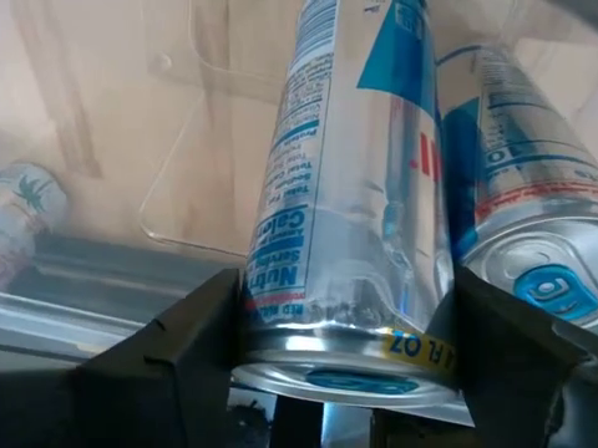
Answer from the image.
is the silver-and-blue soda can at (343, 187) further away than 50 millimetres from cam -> yes
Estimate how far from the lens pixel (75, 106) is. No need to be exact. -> 241 millimetres
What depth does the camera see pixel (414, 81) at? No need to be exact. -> 106 millimetres
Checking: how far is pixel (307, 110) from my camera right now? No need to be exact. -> 105 millimetres
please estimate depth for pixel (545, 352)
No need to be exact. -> 64 millimetres
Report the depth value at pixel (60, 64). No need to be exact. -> 225 millimetres
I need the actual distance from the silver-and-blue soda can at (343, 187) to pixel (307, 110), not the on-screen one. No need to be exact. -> 28 millimetres
